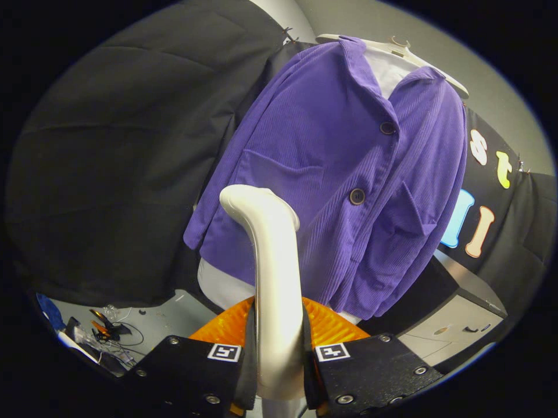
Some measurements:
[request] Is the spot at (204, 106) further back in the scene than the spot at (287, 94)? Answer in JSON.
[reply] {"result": true}
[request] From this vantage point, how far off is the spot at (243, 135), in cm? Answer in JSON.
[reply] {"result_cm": 27.7}
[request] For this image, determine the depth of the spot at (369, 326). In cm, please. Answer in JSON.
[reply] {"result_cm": 35.5}
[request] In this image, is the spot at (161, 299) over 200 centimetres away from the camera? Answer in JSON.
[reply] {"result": false}
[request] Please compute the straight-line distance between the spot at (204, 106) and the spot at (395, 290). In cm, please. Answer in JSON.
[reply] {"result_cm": 89.8}
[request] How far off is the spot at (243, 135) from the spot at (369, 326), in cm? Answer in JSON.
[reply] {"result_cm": 56.1}
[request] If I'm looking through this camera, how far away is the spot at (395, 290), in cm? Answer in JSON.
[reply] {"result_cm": 26.0}
